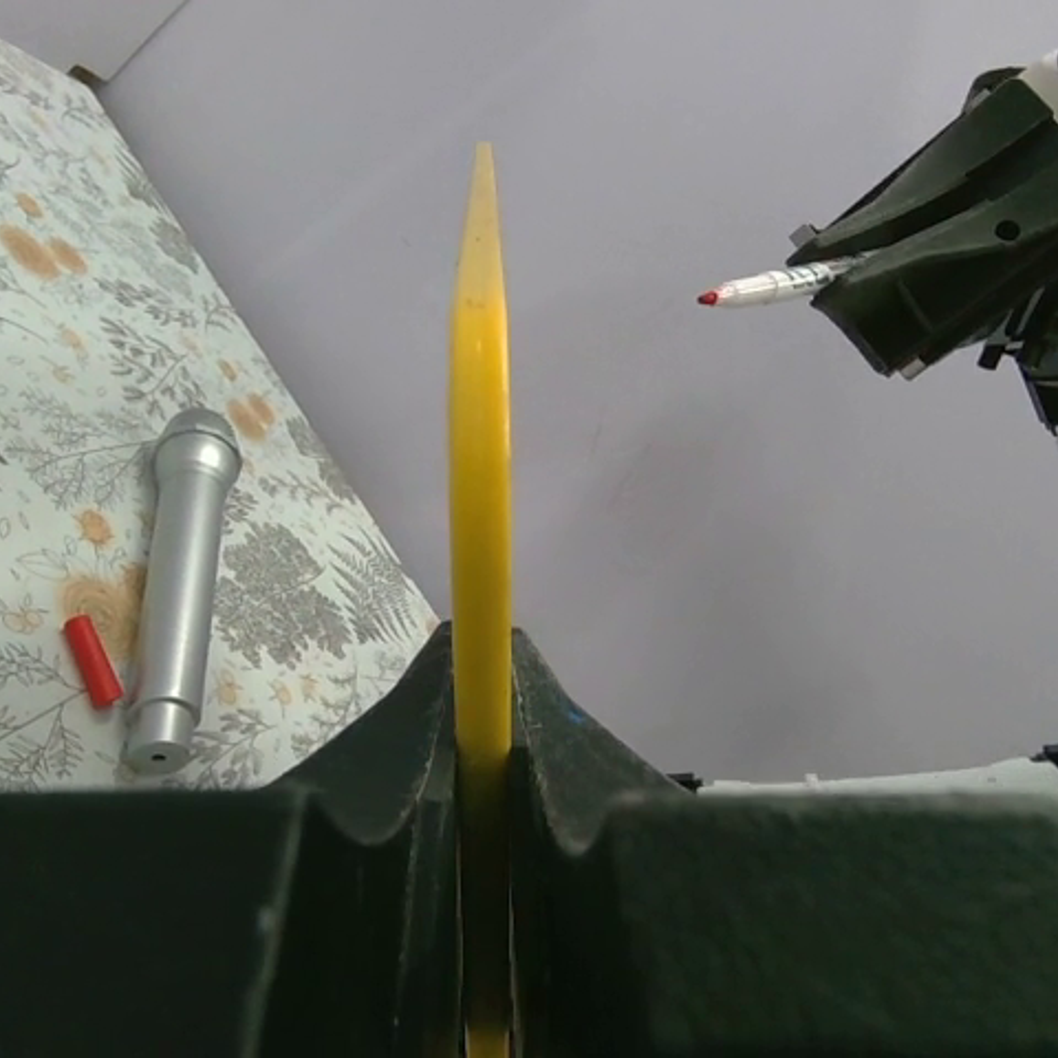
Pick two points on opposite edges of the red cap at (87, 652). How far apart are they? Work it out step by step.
Real span ≈ 4.2 cm
Edges: (73, 617), (110, 704)
Span in the image = √((110 − 73)² + (704 − 617)²) = 95 px
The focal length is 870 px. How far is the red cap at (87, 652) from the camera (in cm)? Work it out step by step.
Distance = focal length × real span / span in the image = 870 × 4.2 / 95 = 38.5 cm
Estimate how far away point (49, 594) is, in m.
0.378
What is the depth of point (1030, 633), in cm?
69.9
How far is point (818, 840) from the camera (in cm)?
3.3
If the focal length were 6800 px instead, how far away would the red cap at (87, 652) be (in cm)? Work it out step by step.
Distance = focal length × real span / span in the image = 6800 × 4.2 / 95 = 300.6 cm
